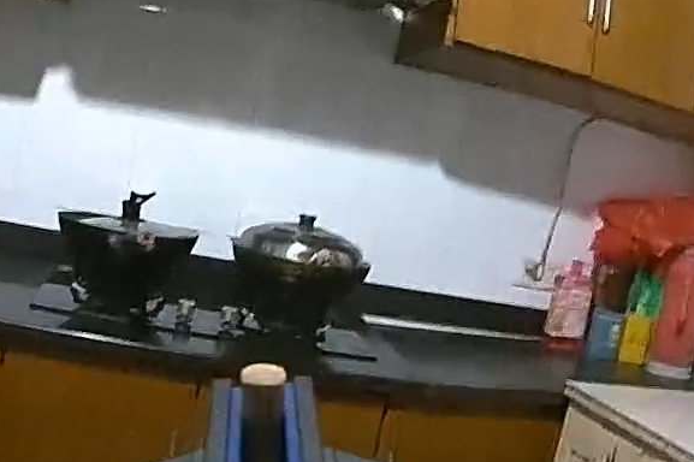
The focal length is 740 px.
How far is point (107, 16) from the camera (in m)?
1.831
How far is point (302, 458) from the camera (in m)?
0.102
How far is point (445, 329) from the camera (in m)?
1.991
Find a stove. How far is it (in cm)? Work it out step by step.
Location: (167, 319)
Opposite edges: (36, 292), (365, 361)
Span in pixels = √((365 − 36)² + (361 − 292)²) = 336 px
Real span ≈ 70.7 cm
Depth = focal length × real span ÷ span in pixels = 740 × 70.7 ÷ 336 = 155.7 cm
